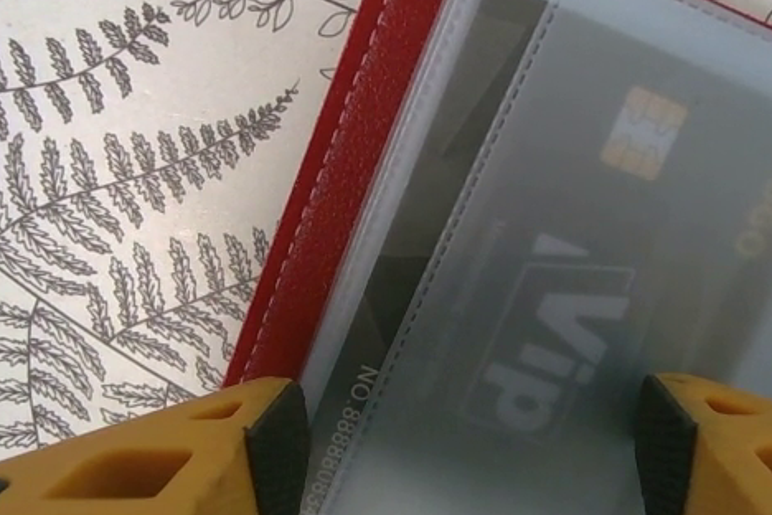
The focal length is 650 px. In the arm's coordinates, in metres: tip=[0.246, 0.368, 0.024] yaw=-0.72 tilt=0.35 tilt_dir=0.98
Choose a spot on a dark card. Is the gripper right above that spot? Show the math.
Dark card: pixel (665, 207)
Spot straight below the gripper: (472, 406)
Error right in the image ≈ 0.027 m
Error up in the image ≈ 0.030 m
Image right, in the arm's axes = (cos(yaw), sin(yaw)) = (cos(-0.72), sin(-0.72)) = (0.752, -0.659)
Image up, in the arm's axes = (-sin(yaw), cos(yaw)) = (0.659, 0.752)
Move = error right × image right + error up × image up = 0.027 × (0.752, -0.659) + 0.030 × (0.659, 0.752) = (0.040, 0.005) m
Goal = tip + move = (0.246, 0.368) + (0.040, 0.005) = (0.286, 0.373) m
Length of the move = √(0.040² + 0.005²) = 0.040 m
Lined up (within 0.02 m)? 0.040 ≥ 0.02, so no
